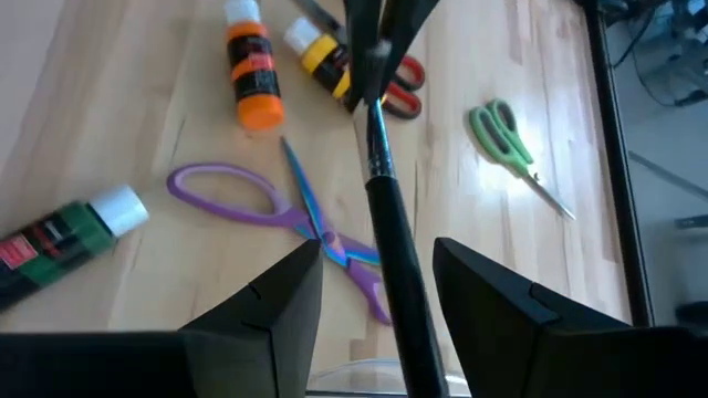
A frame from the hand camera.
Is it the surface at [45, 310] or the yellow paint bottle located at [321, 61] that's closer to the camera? The surface at [45, 310] is in front.
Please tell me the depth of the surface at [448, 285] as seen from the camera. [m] Its depth is about 0.103 metres.
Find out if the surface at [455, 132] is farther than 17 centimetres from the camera Yep.
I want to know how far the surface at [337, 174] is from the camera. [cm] Roughly 31.3 centimetres from the viewpoint.
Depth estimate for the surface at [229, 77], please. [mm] Around 286 millimetres.
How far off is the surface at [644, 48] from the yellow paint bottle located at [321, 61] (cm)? 368.5 centimetres
